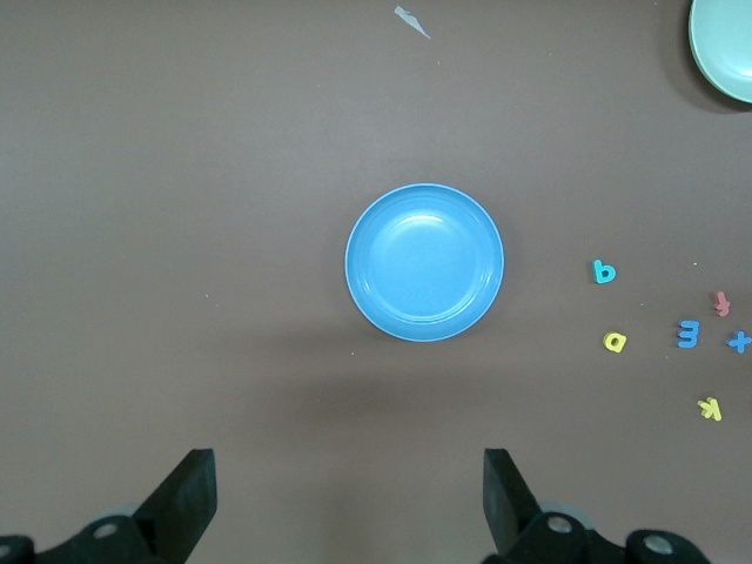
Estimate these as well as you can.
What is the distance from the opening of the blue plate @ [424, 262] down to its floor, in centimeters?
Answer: 1.7
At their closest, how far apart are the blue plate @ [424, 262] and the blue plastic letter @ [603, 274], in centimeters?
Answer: 12.3
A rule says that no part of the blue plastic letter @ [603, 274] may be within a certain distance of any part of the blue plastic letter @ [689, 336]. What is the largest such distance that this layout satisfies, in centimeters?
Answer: 11.1
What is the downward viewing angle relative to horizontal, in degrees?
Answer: 82
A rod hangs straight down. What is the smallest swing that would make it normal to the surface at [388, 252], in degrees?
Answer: 4
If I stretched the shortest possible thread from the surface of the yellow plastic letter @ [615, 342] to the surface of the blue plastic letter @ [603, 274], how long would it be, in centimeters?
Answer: 6.7
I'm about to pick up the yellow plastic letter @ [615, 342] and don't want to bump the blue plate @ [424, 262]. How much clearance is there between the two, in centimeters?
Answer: 16.3
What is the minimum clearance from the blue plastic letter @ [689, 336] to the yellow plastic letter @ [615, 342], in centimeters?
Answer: 6.8
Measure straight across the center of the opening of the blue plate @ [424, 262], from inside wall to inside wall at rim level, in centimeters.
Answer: 18.4
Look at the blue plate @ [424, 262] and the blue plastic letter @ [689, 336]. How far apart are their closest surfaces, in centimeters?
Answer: 25.2
